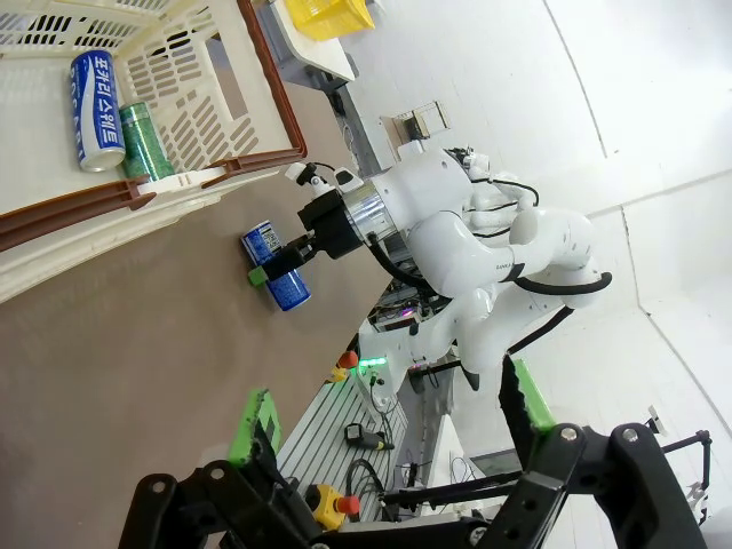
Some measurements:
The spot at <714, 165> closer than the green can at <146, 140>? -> no
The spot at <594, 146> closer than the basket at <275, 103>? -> no
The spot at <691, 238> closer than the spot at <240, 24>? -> no
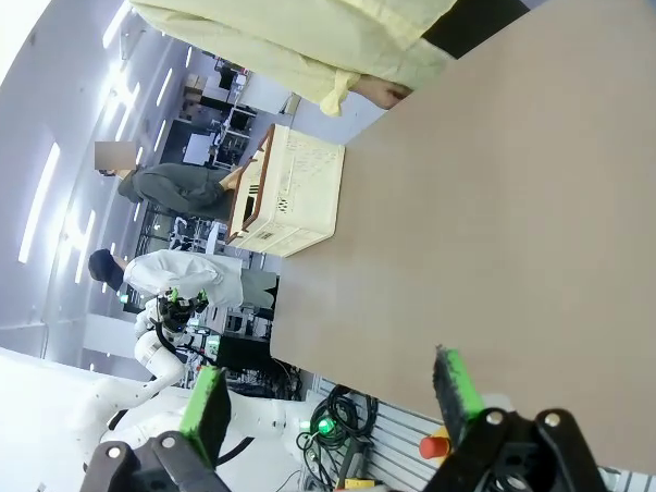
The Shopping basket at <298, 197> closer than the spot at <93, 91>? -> yes
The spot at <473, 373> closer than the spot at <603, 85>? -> no
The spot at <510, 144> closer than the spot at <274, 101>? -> yes
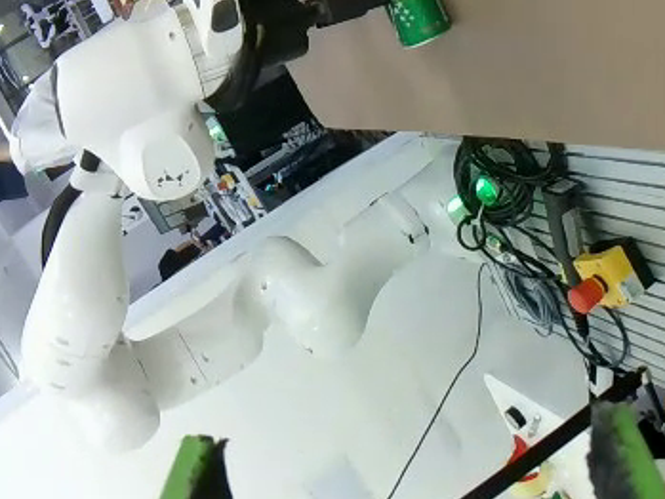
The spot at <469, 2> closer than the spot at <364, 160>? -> yes
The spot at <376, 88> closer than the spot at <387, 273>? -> yes
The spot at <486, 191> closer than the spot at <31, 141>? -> yes
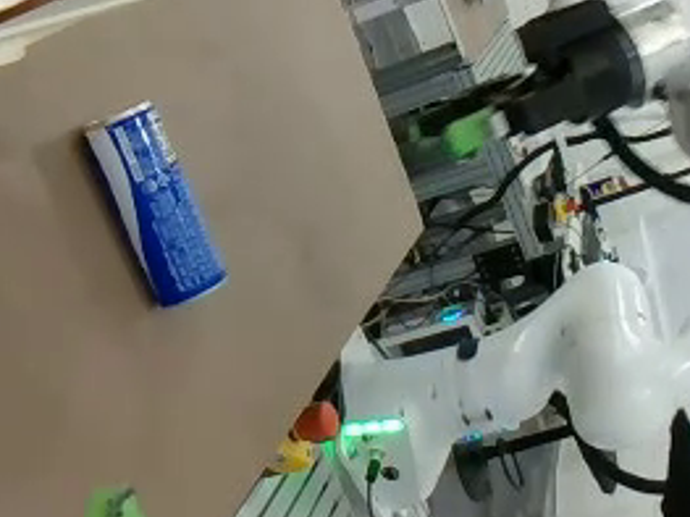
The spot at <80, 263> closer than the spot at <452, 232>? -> yes
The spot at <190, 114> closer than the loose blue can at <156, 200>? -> no
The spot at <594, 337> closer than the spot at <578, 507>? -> yes
